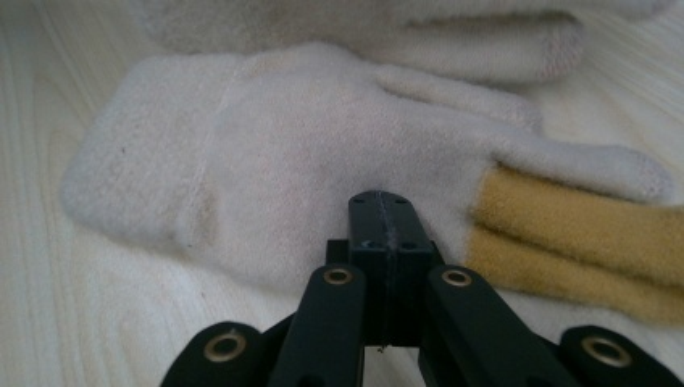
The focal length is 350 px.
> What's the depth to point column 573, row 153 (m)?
~0.107 m
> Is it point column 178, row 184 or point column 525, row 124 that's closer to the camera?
point column 178, row 184
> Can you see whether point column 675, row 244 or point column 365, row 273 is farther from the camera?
point column 675, row 244
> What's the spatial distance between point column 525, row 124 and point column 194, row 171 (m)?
~0.113 m
